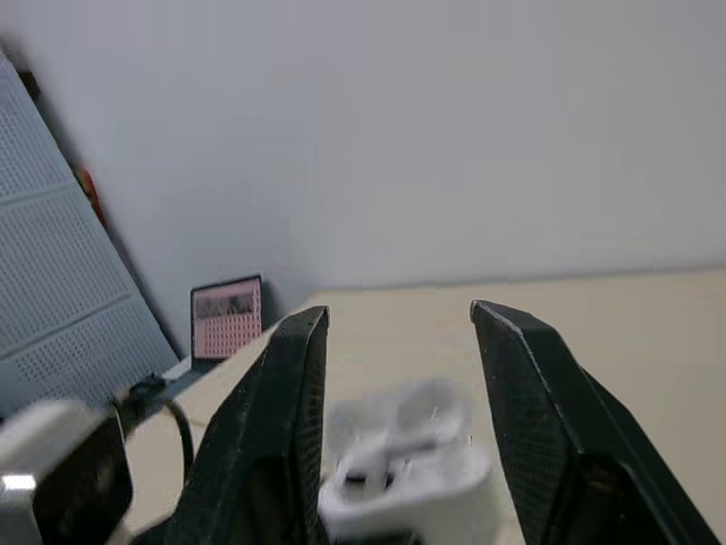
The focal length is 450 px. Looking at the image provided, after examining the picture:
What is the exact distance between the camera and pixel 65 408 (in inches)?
5.62

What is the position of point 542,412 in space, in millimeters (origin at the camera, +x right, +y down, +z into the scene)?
(26, 20, 65)

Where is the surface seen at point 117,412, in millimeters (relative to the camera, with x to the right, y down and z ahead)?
(-92, 51, 162)

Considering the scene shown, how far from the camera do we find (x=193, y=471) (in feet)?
0.193

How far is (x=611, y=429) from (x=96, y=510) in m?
0.154

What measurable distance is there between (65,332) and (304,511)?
52.24 inches

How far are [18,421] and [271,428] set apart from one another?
120 mm

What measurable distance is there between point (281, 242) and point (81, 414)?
756mm

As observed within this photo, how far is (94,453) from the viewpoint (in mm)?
141

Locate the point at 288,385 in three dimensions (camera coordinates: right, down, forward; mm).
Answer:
(-12, 17, 68)

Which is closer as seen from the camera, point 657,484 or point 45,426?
point 657,484

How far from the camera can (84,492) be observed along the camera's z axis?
13.4cm

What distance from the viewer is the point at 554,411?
0.062 m

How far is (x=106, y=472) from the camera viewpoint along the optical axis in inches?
5.78

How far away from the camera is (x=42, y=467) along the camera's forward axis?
121 mm

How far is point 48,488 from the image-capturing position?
119 millimetres

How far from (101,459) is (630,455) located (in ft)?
0.505

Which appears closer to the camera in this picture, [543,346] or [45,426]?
[543,346]

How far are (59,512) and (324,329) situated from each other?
0.099m

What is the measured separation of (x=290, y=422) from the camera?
62mm
